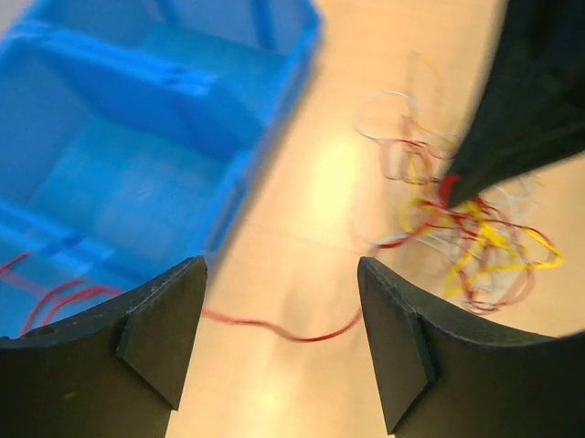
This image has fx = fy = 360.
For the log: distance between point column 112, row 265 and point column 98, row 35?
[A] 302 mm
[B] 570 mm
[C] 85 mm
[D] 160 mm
A

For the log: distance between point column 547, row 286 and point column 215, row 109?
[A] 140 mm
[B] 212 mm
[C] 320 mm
C

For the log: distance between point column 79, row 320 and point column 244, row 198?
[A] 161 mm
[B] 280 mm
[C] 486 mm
B

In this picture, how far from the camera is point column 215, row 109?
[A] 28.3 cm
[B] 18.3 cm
A

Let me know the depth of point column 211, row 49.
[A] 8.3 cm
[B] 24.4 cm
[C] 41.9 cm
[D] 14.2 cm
C

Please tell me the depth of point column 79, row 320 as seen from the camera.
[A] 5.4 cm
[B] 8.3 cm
B

